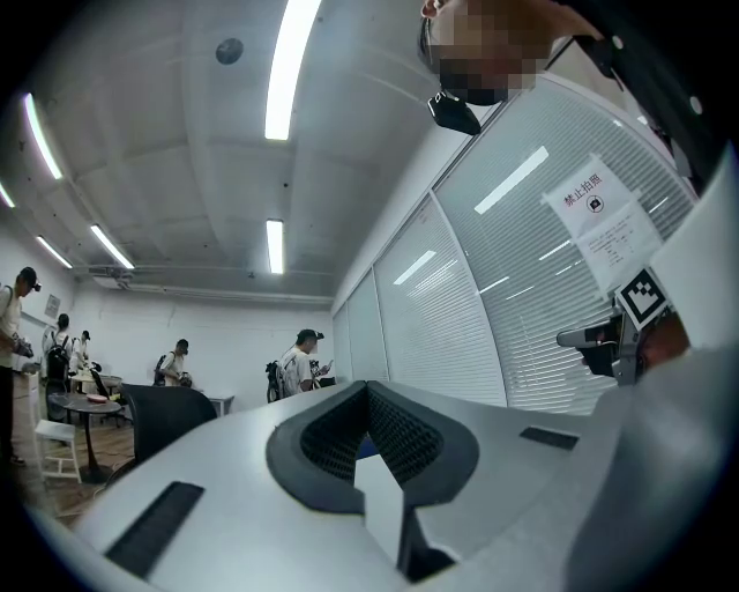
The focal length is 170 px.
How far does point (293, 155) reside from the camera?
1842mm

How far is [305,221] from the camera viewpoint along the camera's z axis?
2.852 meters

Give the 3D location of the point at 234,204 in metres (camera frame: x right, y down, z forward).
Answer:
(-2.162, -1.520, 2.303)

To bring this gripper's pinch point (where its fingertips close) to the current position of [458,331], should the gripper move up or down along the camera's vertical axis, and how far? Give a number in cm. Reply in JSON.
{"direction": "down", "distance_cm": 15.8}

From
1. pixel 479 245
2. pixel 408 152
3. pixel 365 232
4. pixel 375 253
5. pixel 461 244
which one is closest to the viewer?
pixel 479 245

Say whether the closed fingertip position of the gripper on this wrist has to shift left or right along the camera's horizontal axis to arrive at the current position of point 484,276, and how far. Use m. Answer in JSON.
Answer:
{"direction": "right", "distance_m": 0.618}

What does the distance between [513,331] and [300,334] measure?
1.796 metres

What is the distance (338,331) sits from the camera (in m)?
3.427

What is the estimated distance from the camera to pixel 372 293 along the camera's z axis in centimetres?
208.2

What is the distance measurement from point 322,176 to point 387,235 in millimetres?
1352

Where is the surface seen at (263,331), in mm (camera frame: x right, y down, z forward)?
(-2242, 799, 3507)

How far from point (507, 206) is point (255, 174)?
2915mm

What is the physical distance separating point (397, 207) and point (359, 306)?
139.5 centimetres

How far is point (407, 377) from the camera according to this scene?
1.357m

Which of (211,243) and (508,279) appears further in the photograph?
(211,243)

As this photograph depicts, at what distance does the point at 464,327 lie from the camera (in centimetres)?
90.5

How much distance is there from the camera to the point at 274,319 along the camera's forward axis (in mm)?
3694

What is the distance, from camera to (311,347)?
1.772 metres

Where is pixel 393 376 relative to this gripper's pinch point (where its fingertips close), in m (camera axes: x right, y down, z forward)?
(0.257, 0.712, 1.432)

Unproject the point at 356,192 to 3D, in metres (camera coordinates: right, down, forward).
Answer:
(-0.134, -1.566, 2.423)

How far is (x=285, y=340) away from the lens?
3.616 m

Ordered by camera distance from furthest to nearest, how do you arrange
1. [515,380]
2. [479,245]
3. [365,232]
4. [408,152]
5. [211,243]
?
1. [211,243]
2. [365,232]
3. [408,152]
4. [479,245]
5. [515,380]

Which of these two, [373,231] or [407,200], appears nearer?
[407,200]

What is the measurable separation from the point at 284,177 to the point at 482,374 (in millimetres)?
3086

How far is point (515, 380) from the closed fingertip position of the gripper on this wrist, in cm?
90.2

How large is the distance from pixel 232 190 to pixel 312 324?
311.4 cm
